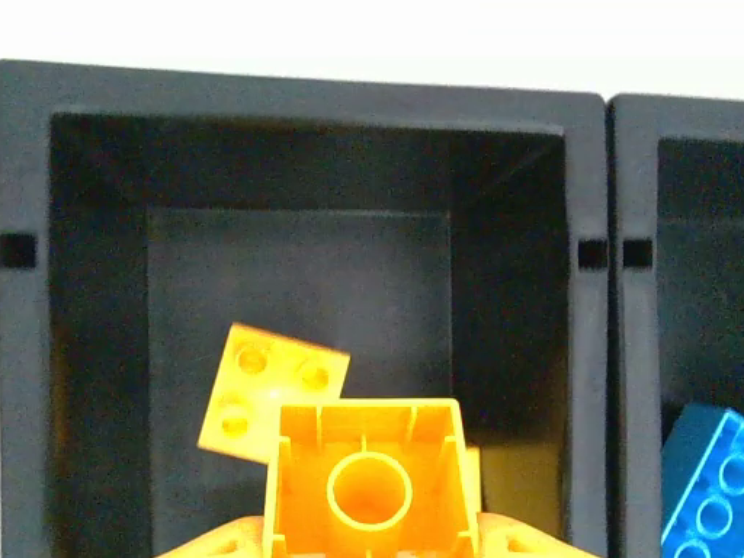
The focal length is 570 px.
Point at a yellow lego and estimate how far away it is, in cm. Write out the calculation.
Pixel: (269, 369)
Edge pixels: (256, 461), (291, 338)
Size in pixels = √((291 − 256)² + (461 − 338)²) = 128 px
Physical size ≈ 3.2 cm
Distance from the camera = focal length × physical size / size in pixels = 570 × 3.2 / 128 = 14.2 cm
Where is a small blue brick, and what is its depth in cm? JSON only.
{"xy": [728, 468], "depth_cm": 18.8}
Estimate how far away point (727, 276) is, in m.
0.207
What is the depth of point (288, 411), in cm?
8.5
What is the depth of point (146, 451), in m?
0.173
